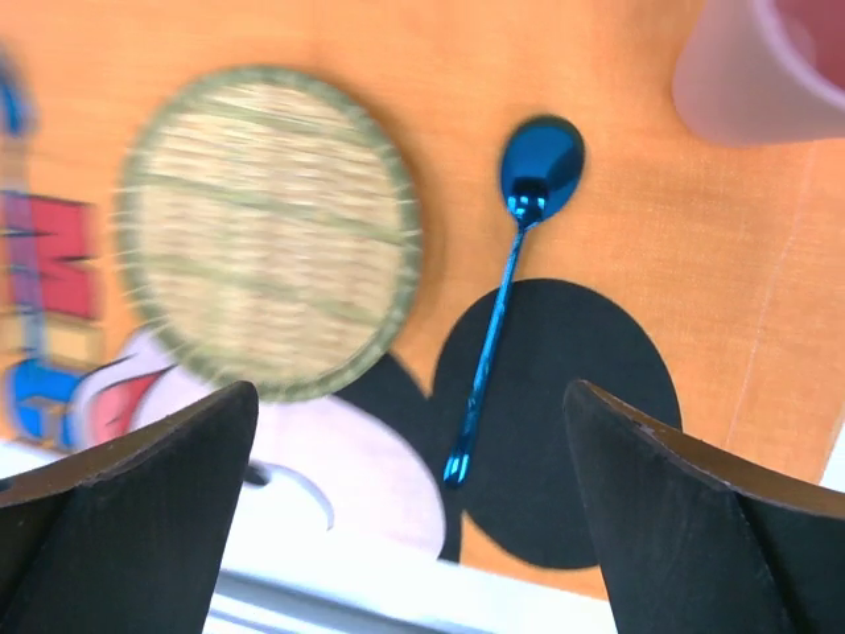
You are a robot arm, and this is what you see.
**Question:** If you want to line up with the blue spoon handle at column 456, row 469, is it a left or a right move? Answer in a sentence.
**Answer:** In this image, the blue spoon handle at column 456, row 469 sits on the gripper's right.

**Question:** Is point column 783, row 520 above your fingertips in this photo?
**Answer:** No.

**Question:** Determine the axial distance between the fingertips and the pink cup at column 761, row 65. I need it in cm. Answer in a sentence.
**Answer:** For the fingertips to be even with the pink cup at column 761, row 65, the arm must advance 6.0 centimeters.

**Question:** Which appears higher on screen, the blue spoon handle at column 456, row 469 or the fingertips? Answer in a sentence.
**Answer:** The fingertips are higher in the picture.

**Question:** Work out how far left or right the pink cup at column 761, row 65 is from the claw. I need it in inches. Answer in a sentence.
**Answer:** I need to move sideways to line up with the pink cup at column 761, row 65, and the move is 3.7 inches to the right.

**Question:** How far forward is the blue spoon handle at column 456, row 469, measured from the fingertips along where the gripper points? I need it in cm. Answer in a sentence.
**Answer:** The forward distance from the fingertips along the gripper's axis to the blue spoon handle at column 456, row 469 is 4.6 centimeters.

